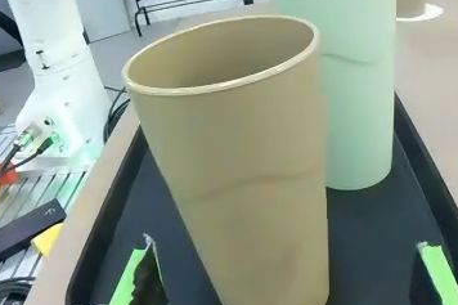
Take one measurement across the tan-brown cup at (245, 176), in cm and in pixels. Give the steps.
True size ≈ 6.9 cm
Edges: (168, 184), (324, 169)
Size in the image = √((324 − 168)² + (184 − 169)²) = 157 px
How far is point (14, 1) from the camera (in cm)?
60.3
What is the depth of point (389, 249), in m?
0.289
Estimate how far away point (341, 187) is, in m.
0.346
